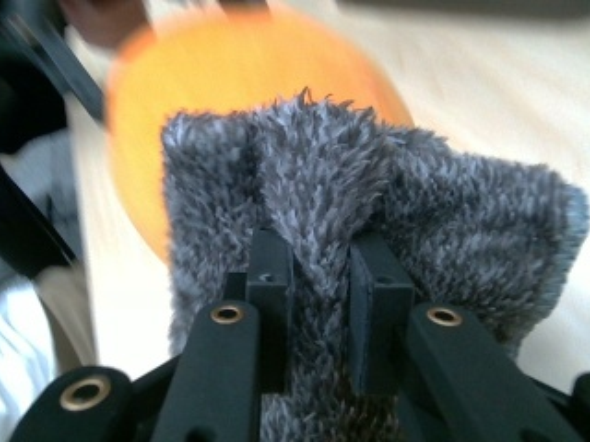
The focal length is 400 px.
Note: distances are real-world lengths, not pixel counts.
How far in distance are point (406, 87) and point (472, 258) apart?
19.3 cm

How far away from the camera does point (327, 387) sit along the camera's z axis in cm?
8.1

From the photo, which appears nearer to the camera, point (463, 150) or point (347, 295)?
point (347, 295)

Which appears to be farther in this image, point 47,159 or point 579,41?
point 47,159

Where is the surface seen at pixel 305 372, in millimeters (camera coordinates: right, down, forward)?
(2, 31, 81)

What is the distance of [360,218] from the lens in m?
0.084

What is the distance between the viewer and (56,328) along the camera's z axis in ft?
1.033

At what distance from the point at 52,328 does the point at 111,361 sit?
0.511 feet

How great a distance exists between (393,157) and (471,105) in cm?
17.2

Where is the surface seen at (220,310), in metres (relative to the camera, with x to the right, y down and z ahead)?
(-0.013, 0.015, 0.068)

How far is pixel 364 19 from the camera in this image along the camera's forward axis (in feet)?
1.015

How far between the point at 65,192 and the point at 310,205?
1594mm

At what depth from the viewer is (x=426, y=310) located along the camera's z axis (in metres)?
0.071

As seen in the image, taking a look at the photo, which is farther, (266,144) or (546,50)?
(546,50)

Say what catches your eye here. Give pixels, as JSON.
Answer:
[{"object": "plush", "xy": [233, 83]}]

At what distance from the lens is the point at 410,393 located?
2.66 inches

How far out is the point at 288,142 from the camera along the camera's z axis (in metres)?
0.082

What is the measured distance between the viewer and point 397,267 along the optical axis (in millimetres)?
75
